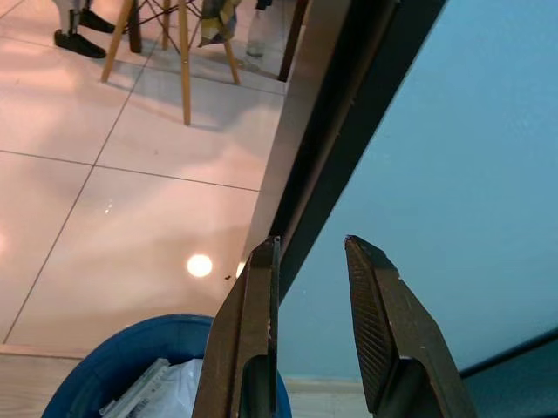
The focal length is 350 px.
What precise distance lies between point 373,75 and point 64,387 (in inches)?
19.01

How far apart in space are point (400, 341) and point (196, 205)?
3.118ft

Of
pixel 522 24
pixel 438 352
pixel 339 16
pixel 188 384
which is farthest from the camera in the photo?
pixel 188 384

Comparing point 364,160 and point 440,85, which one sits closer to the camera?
point 440,85

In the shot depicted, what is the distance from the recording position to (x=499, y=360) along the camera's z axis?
23.19 inches

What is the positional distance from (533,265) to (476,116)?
8.34 inches

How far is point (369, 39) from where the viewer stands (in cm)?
17.7

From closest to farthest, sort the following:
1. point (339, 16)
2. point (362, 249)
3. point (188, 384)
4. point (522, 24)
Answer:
point (362, 249)
point (522, 24)
point (339, 16)
point (188, 384)

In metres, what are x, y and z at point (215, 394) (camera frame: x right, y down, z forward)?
(-0.012, 0.034, 0.063)

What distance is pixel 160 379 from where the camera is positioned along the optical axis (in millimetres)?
548

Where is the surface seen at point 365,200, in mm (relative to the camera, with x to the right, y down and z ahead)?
(63, -4, 262)

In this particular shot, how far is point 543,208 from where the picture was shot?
0.27 metres

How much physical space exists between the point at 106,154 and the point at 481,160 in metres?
1.02

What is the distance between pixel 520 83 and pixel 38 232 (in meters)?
0.97

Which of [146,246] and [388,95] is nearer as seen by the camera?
[388,95]

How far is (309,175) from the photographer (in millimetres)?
268

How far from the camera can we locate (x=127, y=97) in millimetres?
1199

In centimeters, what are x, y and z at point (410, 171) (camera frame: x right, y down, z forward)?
(8.7, -2.3, 23.7)

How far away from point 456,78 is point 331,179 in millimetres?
97

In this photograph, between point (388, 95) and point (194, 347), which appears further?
point (194, 347)

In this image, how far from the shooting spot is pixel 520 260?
329 millimetres

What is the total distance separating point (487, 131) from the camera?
0.691 feet

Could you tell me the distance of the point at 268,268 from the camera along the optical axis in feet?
0.29
